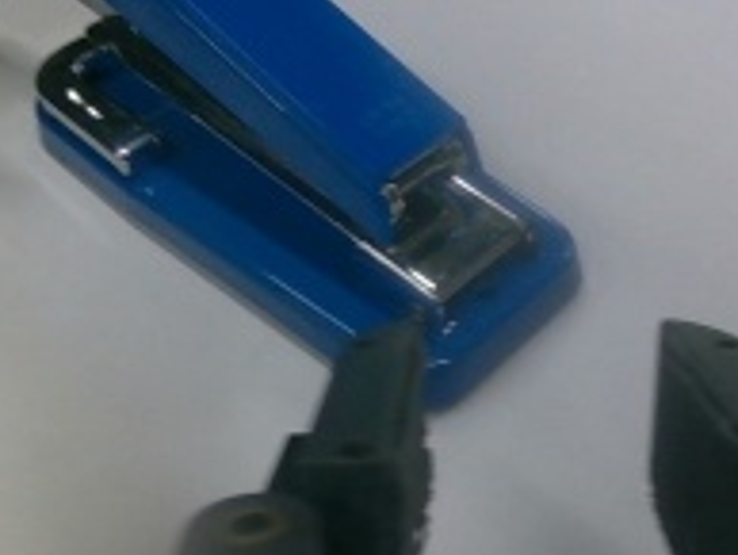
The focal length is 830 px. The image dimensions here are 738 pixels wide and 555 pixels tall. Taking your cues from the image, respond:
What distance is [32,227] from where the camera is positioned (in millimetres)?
195

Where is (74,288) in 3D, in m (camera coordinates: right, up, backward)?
(-0.060, -0.003, -0.181)

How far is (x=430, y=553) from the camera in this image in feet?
0.431

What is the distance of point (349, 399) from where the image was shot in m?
0.083

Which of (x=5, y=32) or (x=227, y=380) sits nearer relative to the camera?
(x=227, y=380)

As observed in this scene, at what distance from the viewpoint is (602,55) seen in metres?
0.216

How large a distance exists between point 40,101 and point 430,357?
0.389 ft

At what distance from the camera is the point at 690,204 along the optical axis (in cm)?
17.6

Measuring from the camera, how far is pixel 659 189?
181 millimetres

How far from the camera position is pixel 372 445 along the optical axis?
2.90 inches

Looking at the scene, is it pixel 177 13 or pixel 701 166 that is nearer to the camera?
pixel 177 13

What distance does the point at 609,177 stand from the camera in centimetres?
18.5

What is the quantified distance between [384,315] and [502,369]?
0.025 m

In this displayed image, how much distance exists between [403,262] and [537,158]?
0.193 feet

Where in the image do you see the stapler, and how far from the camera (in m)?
(288,124), 0.147 m

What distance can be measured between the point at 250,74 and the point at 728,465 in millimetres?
106

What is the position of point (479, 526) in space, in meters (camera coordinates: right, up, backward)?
(0.018, -0.041, -0.133)

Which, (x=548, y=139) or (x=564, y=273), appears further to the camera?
(x=548, y=139)
